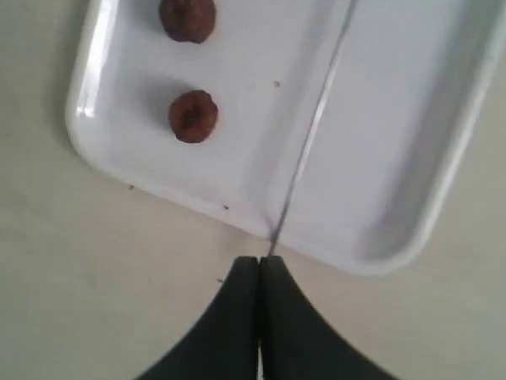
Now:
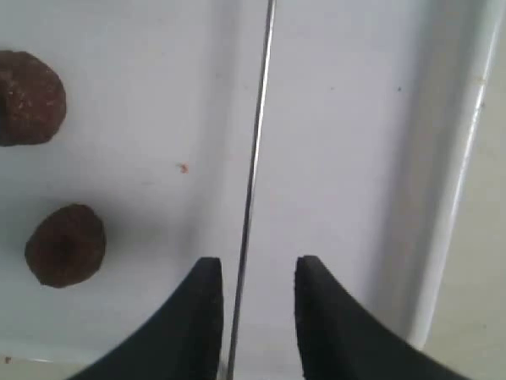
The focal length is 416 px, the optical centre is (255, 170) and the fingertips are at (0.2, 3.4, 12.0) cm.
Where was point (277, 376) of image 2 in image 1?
[310, 245]
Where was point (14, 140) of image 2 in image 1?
[183, 35]
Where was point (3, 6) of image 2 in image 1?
out of view
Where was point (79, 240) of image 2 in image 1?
[204, 110]
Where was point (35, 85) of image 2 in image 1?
[205, 3]
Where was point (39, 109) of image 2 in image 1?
[202, 20]
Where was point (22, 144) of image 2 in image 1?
[187, 40]
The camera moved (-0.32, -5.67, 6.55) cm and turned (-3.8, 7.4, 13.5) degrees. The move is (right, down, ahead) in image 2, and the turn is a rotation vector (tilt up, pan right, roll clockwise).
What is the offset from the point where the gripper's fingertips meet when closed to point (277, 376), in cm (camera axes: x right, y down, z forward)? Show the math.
Match in image 1: (310, 245)
Lens distortion: small
Corrected for the turn = (310, 245) rotated by (3.8, -7.4, -13.5) degrees = (269, 208)
Shift in y = 208 - 376 = -168 px
Pixels from centre = 208 - 170 = 38 px
Depth = (focal length × move down - pixels from centre × move ahead) / shift = (416 × (-5.67) - 38 × 6.55) / (-168) = (-2358.72 - 248.9) / (-168) = -2607.62 / (-168) = 15.5 cm
Right of the camera = (x - centre x) × depth / focal length = (277 - 255) × 15.5 / 416 = 0.8 cm
Down from the camera = (y - centre y) × depth / focal length = (376 - 170) × 15.5 / 416 = 7.7 cm
Offset = (right, down, depth) - fingertips = (0.8, 7.7, 15.5) - (0.2, 3.4, 12.0) = (0.6, 4.3, 3.5) cm
Between the fingers? no
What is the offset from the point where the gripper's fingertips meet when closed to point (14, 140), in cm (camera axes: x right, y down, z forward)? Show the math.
Match in image 1: (183, 35)
Lens distortion: small
Corrected for the turn = (183, 35) rotated by (3.8, -7.4, -13.5) degrees = (89, 27)
Shift in y = 27 - 140 = -113 px
Pixels from centre = 27 - 170 = -143 px
Depth = (focal length × move down - pixels from centre × move ahead) / shift = (416 × (-5.67) - (-143) × 6.55) / (-113) = (-2358.72 - (-936.65)) / (-113) = -1422.07 / (-113) = 12.6 cm
Right of the camera = (x - centre x) × depth / focal length = (14 - 255) × 12.6 / 416 = -7.3 cm
Down from the camera = (y - centre y) × depth / focal length = (140 - 170) × 12.6 / 416 = -0.9 cm
Offset = (right, down, depth) - fingertips = (-7.3, -0.9, 12.6) - (0.2, 3.4, 12.0) = (-7.5, -4.3, 0.6) cm
Between the fingers? no
